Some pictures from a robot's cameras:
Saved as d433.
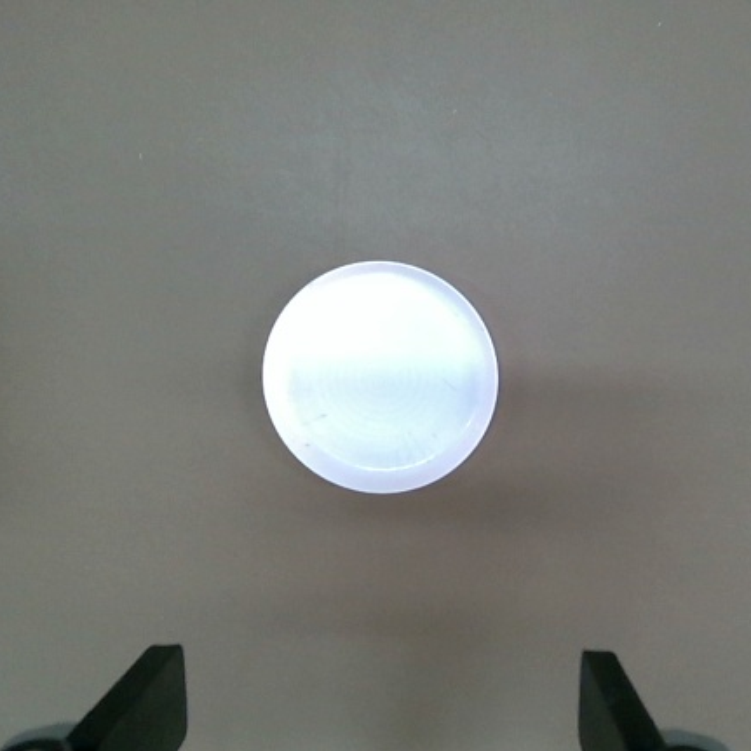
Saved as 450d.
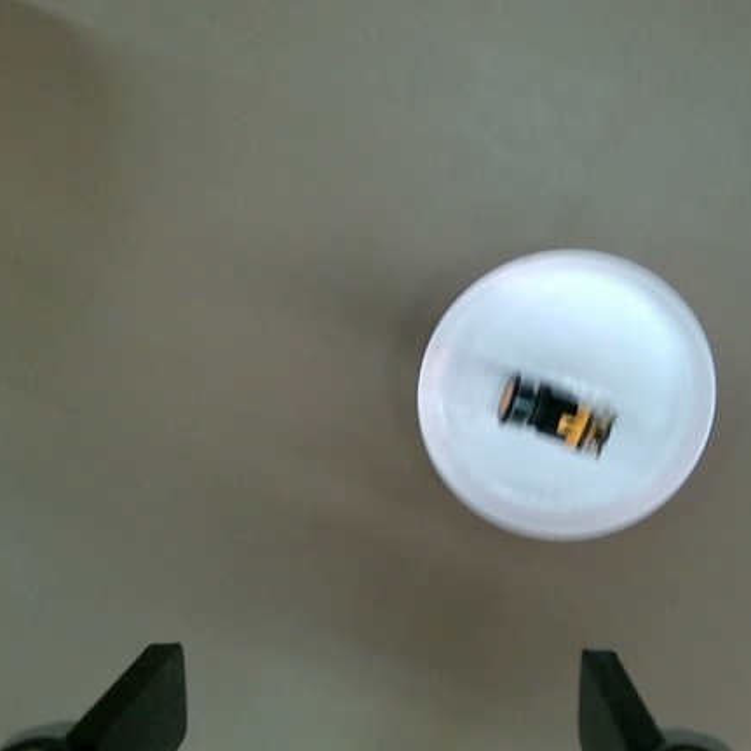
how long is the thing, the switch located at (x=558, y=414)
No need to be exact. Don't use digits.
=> Seven centimetres.
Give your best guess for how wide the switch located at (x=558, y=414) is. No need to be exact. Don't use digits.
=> Three centimetres.
